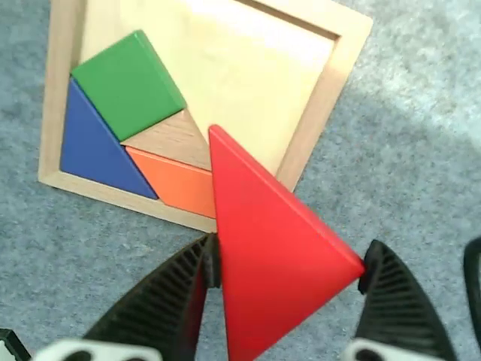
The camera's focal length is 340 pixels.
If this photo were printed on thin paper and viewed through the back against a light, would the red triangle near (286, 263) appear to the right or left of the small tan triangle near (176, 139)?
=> Left
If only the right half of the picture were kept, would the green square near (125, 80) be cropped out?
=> Yes
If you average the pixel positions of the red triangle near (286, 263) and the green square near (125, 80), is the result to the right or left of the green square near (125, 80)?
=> Right
